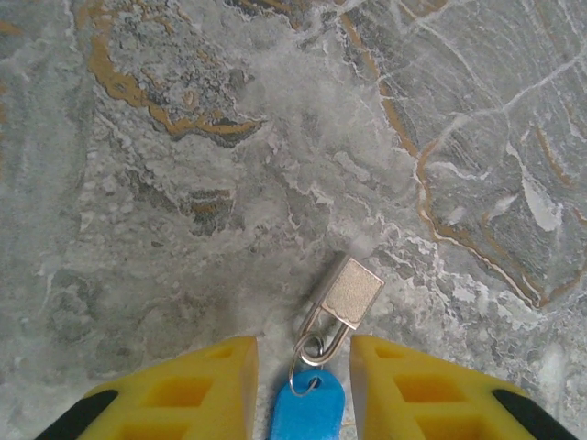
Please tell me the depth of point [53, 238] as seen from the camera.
About 85 mm.

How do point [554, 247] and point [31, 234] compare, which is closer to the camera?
Point [31, 234].

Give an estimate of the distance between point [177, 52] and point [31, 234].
~57 mm

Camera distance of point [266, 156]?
102 mm, roughly.

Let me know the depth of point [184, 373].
Depth: 71 mm.

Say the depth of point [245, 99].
99 mm from the camera.

